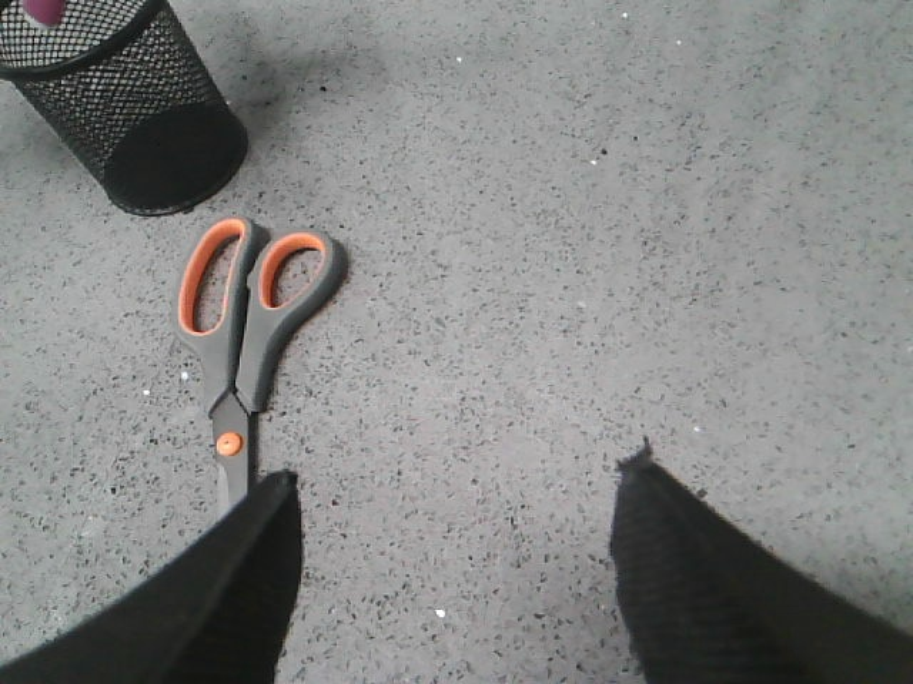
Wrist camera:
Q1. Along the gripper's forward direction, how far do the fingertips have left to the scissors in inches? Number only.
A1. 7.5

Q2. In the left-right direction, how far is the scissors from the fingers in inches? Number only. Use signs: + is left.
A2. +3.8

